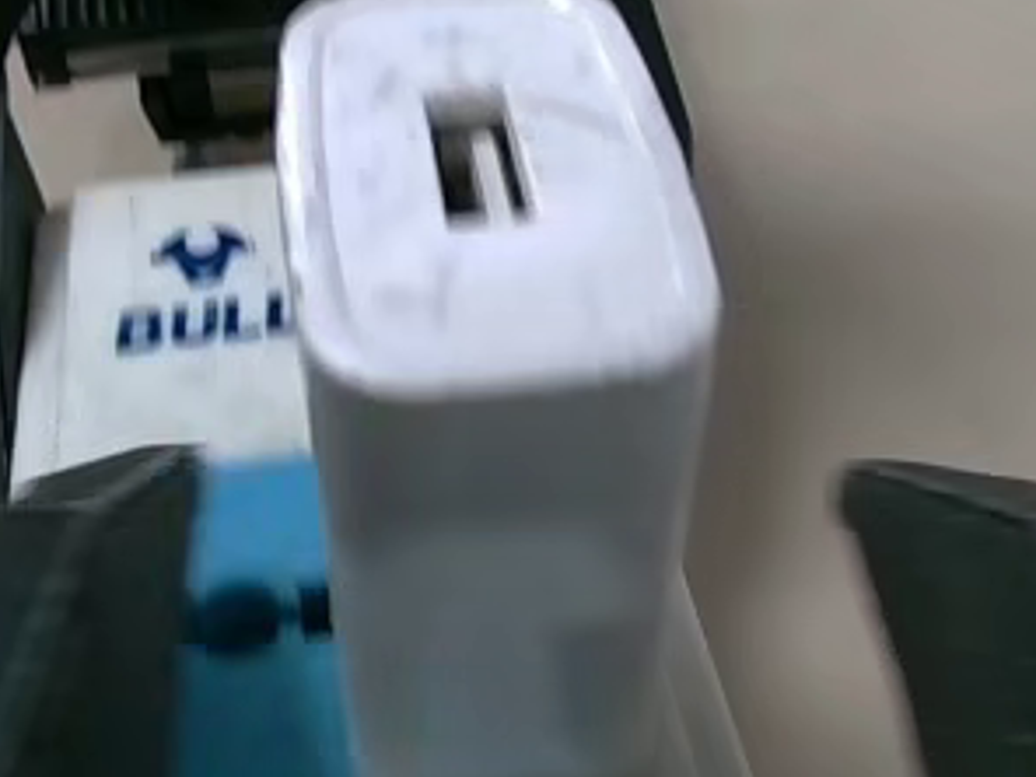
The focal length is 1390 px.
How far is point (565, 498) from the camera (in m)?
0.084
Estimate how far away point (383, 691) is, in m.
0.094
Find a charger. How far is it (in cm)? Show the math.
Location: (502, 400)
Opposite edges: (310, 415), (713, 369)
Size in the image = √((713 − 310)² + (415 − 369)²) = 406 px
True size ≈ 2.4 cm
Distance = focal length × true size / size in the image = 1390 × 2.4 / 406 = 8.2 cm
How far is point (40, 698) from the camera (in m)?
0.068
